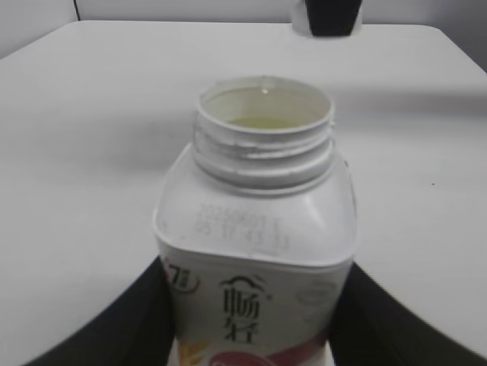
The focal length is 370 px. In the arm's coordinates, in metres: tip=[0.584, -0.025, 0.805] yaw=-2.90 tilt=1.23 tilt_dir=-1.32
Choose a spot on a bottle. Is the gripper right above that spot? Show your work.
Bottle: pixel (255, 252)
Where the gripper would land: (256, 365)
Error right in the image ~ 0.002 m
Error up in the image ~ -0.015 m, after correcting for the viewing angle (in raw pixels, the point is above the landing spot)
Image right, in the arm's axes = (cos(yaw), sin(yaw)) = (cos(-2.90), sin(-2.90)) = (-0.971, -0.239)
Image up, in the arm's axes = (-sin(yaw), cos(yaw)) = (0.239, -0.971)
Move = error right * image right + error up * image up = 0.002 * (-0.971, -0.239) + (-0.015) * (0.239, -0.971) = (-0.006, 0.014) m
Goal = tip + move = (0.584, -0.025) + (-0.006, 0.014) = (0.578, -0.011) m
Distance to move = sqrt((-0.006)**2 + 0.014**2) = 0.015 m
Lined up (within 0.02 m)? 0.015 < 0.02, so yes
